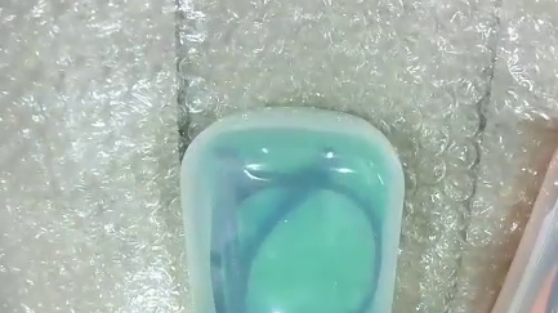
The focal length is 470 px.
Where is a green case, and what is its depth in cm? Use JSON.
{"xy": [290, 280], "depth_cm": 13.5}
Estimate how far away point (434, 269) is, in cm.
14.6
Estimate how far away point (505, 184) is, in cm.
13.4
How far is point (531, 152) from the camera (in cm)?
13.0
